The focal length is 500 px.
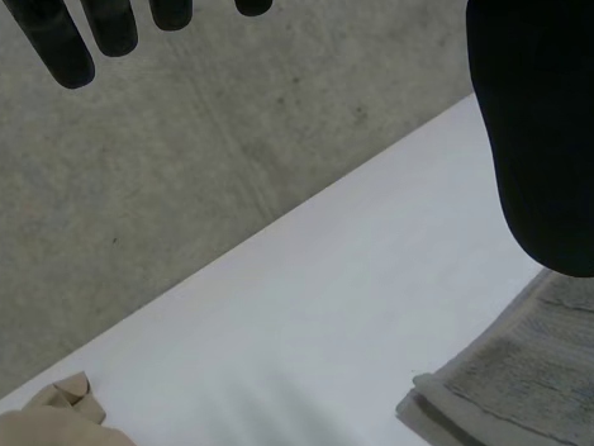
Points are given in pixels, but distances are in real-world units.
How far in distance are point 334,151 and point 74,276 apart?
1.381 ft

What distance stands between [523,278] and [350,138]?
470 mm

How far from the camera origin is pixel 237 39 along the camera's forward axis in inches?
27.38

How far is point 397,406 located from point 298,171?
497 mm

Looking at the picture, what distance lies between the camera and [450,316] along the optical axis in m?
0.35

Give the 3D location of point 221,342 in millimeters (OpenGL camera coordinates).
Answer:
(-72, -113, -472)

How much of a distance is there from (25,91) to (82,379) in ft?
1.17

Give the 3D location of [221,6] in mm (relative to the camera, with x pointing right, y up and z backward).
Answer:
(-107, 304, -681)

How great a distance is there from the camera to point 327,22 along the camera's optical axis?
2.466 ft

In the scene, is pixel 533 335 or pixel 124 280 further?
pixel 124 280

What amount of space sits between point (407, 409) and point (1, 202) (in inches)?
21.37

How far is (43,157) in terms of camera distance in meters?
0.61

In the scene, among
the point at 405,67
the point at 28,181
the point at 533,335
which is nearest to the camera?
the point at 533,335

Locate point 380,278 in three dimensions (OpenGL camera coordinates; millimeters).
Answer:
(72, -48, -441)

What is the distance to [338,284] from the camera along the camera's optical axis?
467 millimetres

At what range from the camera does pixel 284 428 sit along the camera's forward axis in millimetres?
327

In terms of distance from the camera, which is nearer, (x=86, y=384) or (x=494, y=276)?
(x=494, y=276)

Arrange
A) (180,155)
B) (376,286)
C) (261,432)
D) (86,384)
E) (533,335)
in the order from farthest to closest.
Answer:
(180,155) → (86,384) → (376,286) → (261,432) → (533,335)

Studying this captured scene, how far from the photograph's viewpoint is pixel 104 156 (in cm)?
63.9

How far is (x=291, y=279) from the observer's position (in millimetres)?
527

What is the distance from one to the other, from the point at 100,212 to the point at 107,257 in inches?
2.45

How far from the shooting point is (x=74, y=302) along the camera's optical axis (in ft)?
2.11

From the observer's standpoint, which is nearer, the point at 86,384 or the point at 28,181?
the point at 86,384
